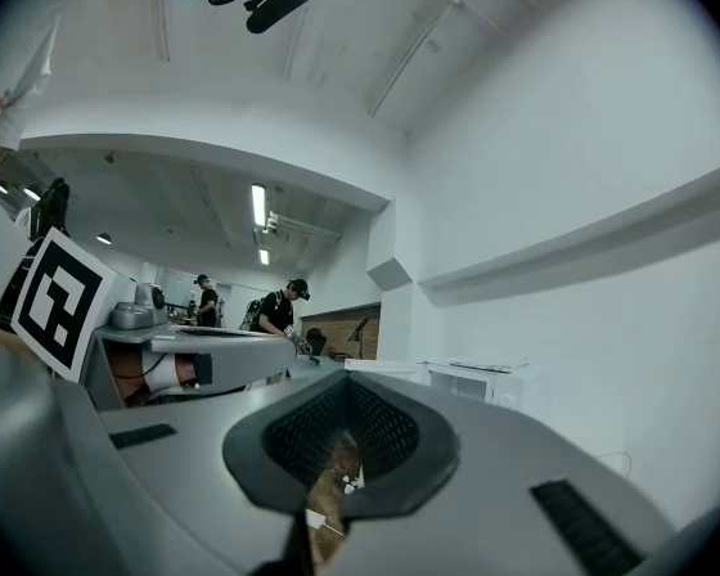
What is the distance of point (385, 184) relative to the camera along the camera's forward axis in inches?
59.31

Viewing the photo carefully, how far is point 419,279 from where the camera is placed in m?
1.277

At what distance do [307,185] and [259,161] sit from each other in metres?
0.416

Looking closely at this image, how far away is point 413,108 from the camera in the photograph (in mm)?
1483

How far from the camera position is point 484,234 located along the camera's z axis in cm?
86.2

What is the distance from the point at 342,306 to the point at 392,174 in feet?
6.019

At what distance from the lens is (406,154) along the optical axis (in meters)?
1.731

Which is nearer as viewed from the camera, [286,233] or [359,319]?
[359,319]

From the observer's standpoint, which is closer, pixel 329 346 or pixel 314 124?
pixel 314 124

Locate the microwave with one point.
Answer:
(473, 379)

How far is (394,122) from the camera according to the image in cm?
166.8

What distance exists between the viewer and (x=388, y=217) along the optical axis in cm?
145.7

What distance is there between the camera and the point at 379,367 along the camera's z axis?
721mm

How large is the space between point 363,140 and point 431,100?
2.714 feet

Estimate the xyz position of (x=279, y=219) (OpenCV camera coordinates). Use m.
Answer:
(-1.461, -1.245, 3.257)

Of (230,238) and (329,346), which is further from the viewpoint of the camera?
(230,238)

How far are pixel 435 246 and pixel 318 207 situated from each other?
2.950 meters

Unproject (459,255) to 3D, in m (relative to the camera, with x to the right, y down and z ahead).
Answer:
(0.548, -0.176, 0.998)
